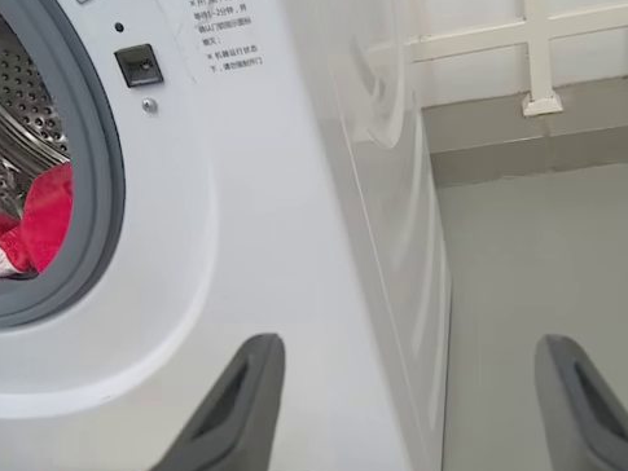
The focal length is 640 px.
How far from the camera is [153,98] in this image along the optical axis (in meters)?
0.391

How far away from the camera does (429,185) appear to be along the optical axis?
78.9 cm

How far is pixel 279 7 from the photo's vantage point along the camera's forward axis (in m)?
0.333

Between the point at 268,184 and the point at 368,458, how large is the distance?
243mm

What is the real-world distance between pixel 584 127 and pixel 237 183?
3.067 feet

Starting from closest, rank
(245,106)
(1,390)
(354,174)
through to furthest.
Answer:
(245,106) → (354,174) → (1,390)

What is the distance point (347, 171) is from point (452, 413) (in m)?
0.412

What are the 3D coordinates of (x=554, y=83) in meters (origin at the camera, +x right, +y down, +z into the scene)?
(0.503, -0.320, 1.330)

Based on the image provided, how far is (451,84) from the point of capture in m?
1.352

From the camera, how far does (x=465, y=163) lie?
1.203 m

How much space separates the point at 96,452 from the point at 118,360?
0.333 ft

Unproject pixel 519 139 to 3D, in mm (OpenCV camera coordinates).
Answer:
(375, -177, 1160)

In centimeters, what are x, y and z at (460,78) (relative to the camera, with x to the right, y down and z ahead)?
(30.2, -32.6, 133.9)

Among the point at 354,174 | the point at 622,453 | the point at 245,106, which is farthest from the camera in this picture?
the point at 354,174

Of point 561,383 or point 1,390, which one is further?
point 1,390

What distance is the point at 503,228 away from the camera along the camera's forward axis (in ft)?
3.394

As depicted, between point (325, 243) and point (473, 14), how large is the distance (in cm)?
101.9

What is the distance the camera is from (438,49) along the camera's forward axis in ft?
4.204

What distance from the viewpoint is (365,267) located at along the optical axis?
41.9cm

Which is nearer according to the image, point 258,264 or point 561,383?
point 561,383

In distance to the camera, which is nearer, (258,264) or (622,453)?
(622,453)

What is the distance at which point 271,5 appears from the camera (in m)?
0.332

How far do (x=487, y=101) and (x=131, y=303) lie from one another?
3.513 feet
